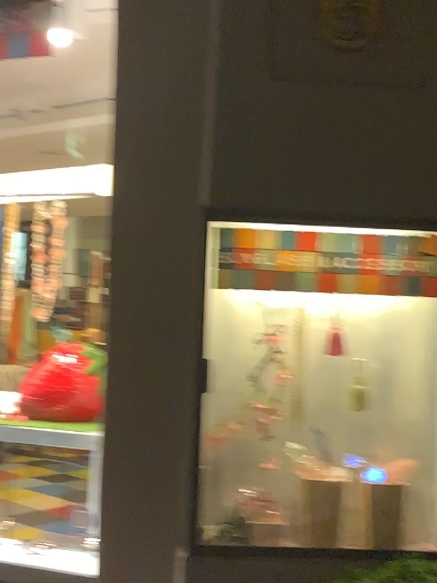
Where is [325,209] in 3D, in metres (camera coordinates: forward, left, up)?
(2.79, -0.31, 0.24)

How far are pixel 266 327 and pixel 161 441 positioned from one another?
47 centimetres

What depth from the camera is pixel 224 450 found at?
9.47 feet

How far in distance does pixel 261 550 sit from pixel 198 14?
5.24ft

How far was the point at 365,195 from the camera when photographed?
2.80 metres

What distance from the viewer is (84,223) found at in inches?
155

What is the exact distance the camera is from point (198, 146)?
2.92 meters

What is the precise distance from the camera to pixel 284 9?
9.24ft

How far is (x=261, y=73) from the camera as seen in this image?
2.80 metres

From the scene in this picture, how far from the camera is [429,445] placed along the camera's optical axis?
115 inches

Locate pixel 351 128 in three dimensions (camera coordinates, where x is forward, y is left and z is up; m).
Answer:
(2.81, -0.39, 0.48)

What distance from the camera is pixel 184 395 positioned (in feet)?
9.52

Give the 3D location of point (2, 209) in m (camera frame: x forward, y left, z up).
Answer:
(4.13, 0.93, 0.35)

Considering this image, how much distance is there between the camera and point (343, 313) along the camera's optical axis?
2.90 m
